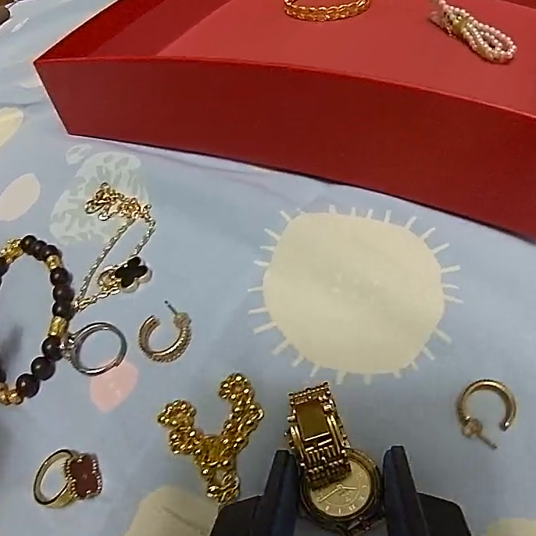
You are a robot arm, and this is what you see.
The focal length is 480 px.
Do you know how wide the watch located at (317, 435) is?
A: 26 millimetres
B: 14 millimetres
=> B: 14 millimetres
Camera distance of the red box?
A: 376 millimetres
B: 227 millimetres
C: 138 millimetres
=> C: 138 millimetres
please estimate depth for the watch located at (317, 435)
A: 456 millimetres
B: 235 millimetres
C: 121 millimetres
D: 883 millimetres
=> C: 121 millimetres
